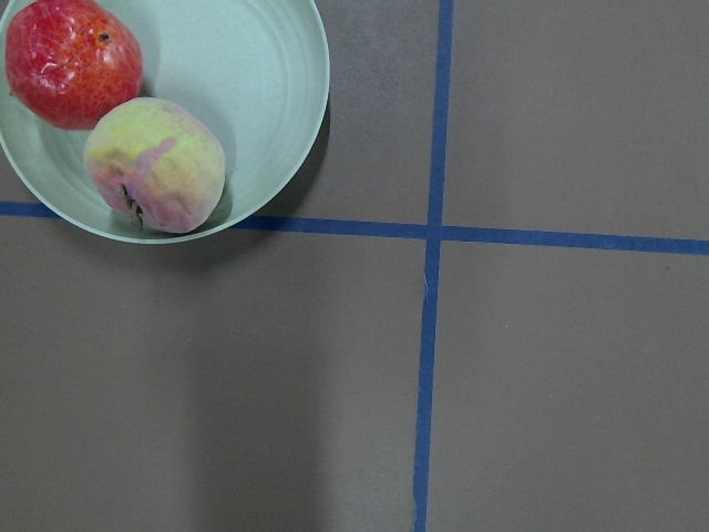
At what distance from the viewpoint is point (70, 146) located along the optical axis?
0.357 m

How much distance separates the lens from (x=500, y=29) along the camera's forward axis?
37.4cm

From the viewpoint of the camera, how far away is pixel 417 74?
1.223 feet

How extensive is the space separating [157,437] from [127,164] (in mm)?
194

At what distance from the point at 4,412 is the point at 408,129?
0.352 meters

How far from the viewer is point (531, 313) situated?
14.37 inches

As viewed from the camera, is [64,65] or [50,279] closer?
[64,65]

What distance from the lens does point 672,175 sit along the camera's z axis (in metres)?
0.370

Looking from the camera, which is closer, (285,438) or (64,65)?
(64,65)

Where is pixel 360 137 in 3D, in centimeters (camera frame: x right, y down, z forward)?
(0.4, -9.2, 37.1)

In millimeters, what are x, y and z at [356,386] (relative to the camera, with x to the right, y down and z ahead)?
(1, 87, 363)

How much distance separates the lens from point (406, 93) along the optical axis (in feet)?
1.221

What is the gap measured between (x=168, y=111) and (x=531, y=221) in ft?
0.829

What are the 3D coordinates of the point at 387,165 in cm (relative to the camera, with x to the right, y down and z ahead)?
(2.3, -7.1, 37.0)

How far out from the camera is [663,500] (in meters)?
0.359

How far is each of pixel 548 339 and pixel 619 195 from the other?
116 mm

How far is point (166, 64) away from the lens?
0.366m

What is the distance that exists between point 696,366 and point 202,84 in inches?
16.01

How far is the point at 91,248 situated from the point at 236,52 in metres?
0.175

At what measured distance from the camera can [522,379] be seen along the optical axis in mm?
363
